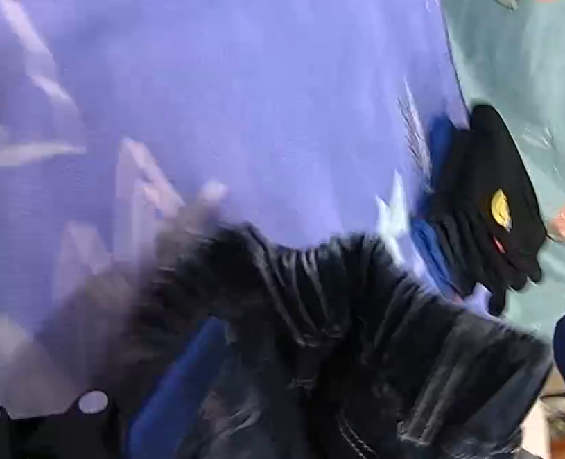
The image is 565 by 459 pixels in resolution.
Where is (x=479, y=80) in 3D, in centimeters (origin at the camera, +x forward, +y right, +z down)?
(62.9, 32.2, -25.1)

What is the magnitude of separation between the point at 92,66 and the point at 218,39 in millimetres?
88

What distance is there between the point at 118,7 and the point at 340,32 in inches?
9.29

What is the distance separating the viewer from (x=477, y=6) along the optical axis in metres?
0.549

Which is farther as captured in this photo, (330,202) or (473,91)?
(473,91)

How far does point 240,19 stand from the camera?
0.228 m

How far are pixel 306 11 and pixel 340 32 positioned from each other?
2.24 inches

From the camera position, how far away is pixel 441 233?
0.488 metres

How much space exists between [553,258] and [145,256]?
0.965 metres

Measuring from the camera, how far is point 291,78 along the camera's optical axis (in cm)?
27.9

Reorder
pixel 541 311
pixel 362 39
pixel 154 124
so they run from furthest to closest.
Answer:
pixel 541 311 → pixel 362 39 → pixel 154 124

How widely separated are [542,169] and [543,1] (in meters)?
0.332

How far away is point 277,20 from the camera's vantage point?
0.260 m

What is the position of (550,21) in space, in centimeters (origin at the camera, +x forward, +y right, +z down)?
(50.6, 39.8, -32.4)

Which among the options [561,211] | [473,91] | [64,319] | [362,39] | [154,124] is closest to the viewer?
[64,319]

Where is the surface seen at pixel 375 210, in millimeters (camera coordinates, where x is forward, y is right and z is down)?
(407, 90, -18)

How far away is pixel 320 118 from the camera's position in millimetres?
314

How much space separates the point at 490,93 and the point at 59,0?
68.7 centimetres

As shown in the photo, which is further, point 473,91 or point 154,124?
point 473,91

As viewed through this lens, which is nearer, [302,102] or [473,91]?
[302,102]

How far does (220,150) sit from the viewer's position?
219 millimetres

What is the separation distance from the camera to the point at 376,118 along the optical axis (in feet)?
1.304

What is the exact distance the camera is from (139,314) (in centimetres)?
16.6
